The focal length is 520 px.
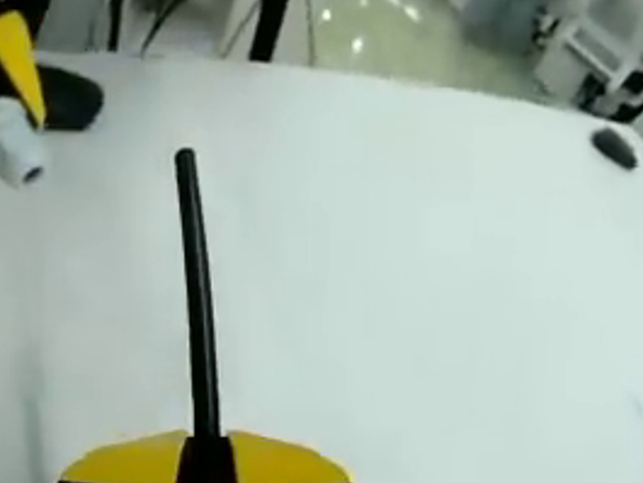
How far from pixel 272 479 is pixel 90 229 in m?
0.264

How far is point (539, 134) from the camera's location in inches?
27.12

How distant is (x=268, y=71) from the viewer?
53.1 cm

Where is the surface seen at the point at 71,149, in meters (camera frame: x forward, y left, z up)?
(0.348, 0.186, 0.068)

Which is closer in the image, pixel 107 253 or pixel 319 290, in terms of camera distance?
pixel 107 253

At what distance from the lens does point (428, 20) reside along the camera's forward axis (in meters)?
3.704

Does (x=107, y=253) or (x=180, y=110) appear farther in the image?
(x=180, y=110)

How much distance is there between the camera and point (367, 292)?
360 mm

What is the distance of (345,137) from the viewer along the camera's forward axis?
1.605ft

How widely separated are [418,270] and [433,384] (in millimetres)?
100

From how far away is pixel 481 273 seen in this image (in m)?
0.423

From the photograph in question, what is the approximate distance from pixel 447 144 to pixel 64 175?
0.401 metres

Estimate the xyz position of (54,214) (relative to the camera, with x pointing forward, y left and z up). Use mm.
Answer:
(302, 172, 15)

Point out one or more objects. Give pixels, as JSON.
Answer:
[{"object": "cable", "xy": [195, 287]}]

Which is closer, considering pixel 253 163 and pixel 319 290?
pixel 319 290

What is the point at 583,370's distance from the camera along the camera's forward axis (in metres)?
0.389

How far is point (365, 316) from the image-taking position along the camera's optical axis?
34.5cm

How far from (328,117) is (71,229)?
11.31 inches
